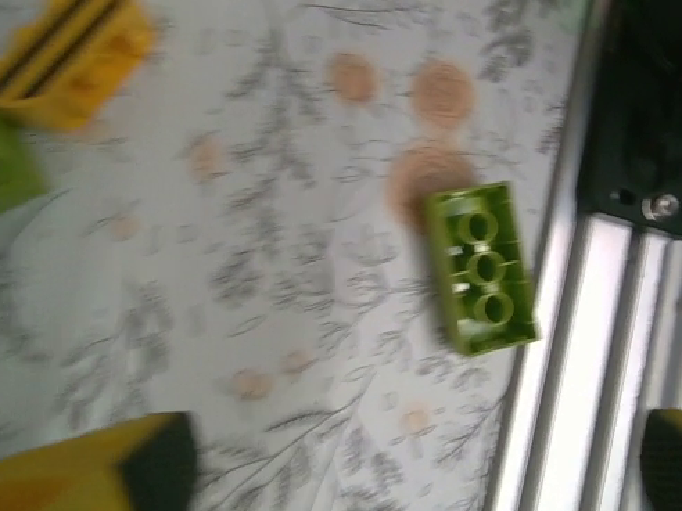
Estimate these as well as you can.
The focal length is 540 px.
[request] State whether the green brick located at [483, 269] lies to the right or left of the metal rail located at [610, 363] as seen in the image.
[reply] left
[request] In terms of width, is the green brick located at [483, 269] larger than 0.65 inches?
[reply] yep
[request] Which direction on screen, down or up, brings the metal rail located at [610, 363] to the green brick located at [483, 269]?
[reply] up
